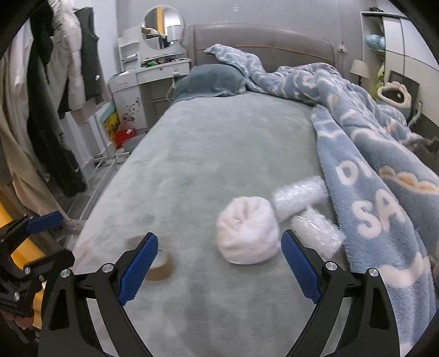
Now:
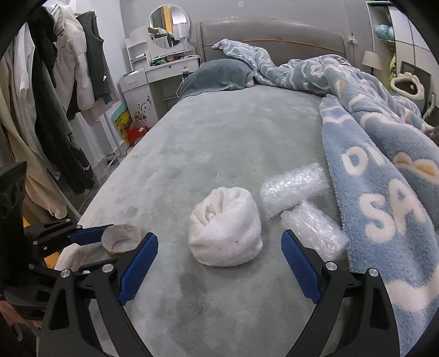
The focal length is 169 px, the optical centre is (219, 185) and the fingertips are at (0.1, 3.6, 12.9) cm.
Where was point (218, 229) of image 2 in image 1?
[250, 232]
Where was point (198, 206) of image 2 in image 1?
[224, 214]
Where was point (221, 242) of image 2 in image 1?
[253, 243]
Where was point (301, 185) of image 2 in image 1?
[307, 194]
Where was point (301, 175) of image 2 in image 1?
[307, 186]
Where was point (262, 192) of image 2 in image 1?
[274, 200]
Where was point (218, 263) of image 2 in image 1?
[249, 261]
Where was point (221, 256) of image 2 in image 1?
[252, 255]
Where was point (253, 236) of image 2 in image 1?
[275, 236]
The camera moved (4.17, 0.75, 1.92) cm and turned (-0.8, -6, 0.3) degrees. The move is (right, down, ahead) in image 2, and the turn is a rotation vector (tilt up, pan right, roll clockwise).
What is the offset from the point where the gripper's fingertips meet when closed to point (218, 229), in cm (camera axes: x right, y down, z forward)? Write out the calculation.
Same point in image 1: (250, 232)
Lens distortion: small
Without the rotation = (250, 232) rotated by (0.8, 6, -0.3) degrees = (269, 230)
Shift in x = 269 − 218 = 51 px
Pixels from centre = 269 − 219 = 50 px
Depth = (focal length × move right − pixels from centre × move ahead) / shift = (169 × 4.17 − 50 × 1.92) / 51 = (704.73 − 96) / 51 = 608.73 / 51 = 11.9 cm
Right of the camera = (x − centre x) × depth / focal length = (218 − 219) × 11.9 / 169 = -0.1 cm
Down from the camera = (y − centre y) × depth / focal length = (229 − 185) × 11.9 / 169 = 3.1 cm
From the fingertips = (right, down, depth) − fingertips = (-0.1, 3.1, 11.9) − (0.1, 3.6, 12.9) = (-0.2, -0.5, -1.0) cm
Would the fingertips close on that exact spot? yes
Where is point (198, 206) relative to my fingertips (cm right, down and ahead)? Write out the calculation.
Same point in image 1: (224, 214)
Lens distortion: small
Without the rotation = (224, 214) rotated by (0.8, 6, -0.3) degrees = (242, 212)
Shift in x = 242 − 198 = 44 px
Pixels from centre = 242 − 219 = 23 px
Depth = (focal length × move right − pixels from centre × move ahead) / shift = (169 × 4.17 − 23 × 1.92) / 44 = (704.73 − 44.16) / 44 = 660.57 / 44 = 15.0 cm
Right of the camera = (x − centre x) × depth / focal length = (198 − 219) × 15.0 / 169 = -1.9 cm
Down from the camera = (y − centre y) × depth / focal length = (206 − 185) × 15.0 / 169 = 1.9 cm
From the fingertips = (right, down, depth) − fingertips = (-1.9, 1.9, 15.0) − (0.1, 3.6, 12.9) = (-2.0, -1.7, 2.1) cm
Would the fingertips close on that exact spot? no
